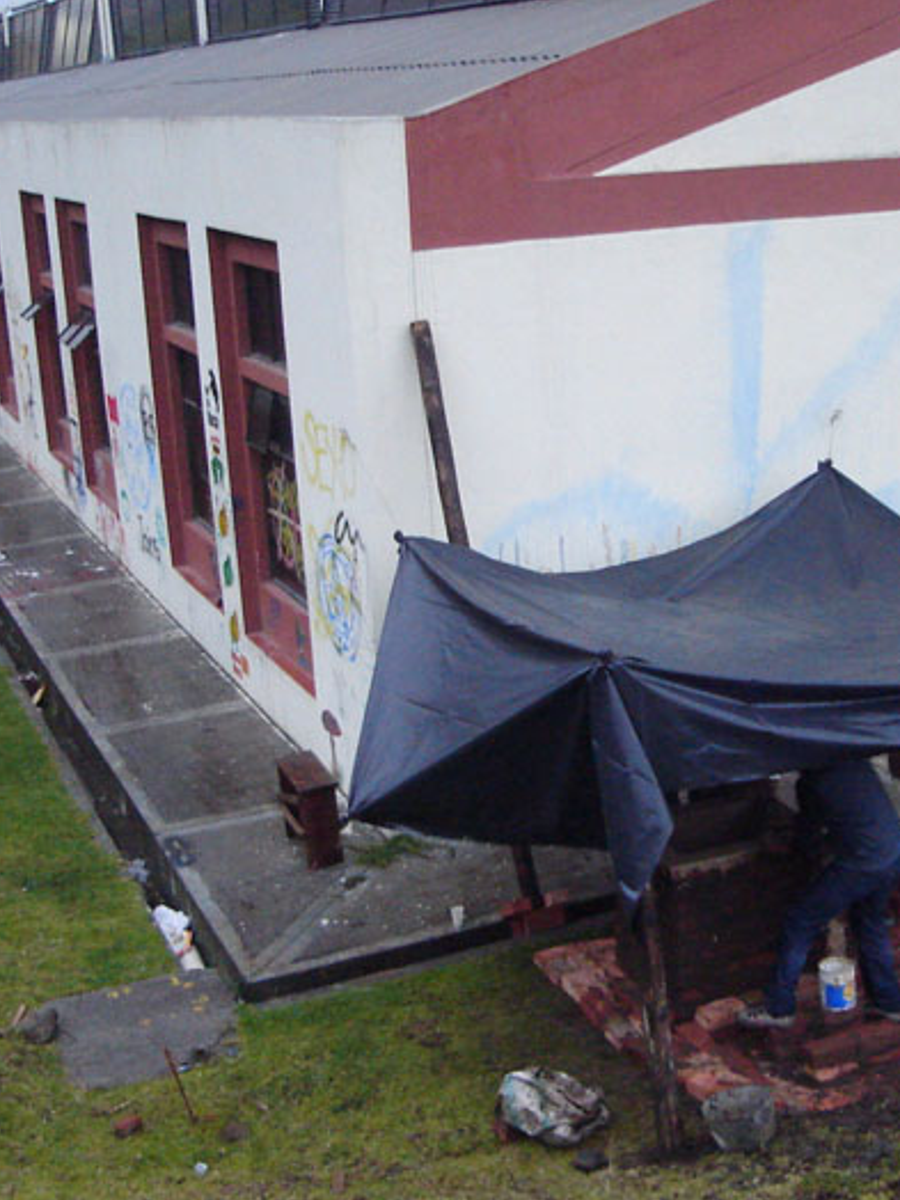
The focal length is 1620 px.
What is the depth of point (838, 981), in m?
7.035
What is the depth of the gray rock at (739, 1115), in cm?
631.2
